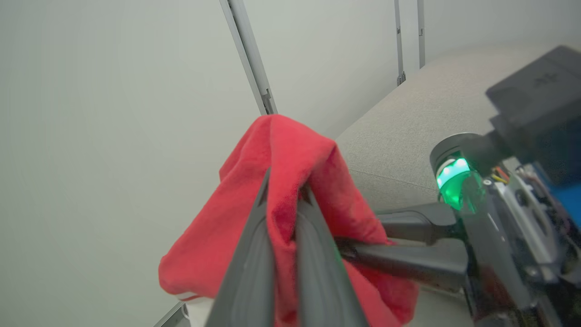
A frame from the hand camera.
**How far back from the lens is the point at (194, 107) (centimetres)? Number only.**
60.7

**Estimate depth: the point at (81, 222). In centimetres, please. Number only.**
46.8

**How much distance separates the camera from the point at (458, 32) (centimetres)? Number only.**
118.0

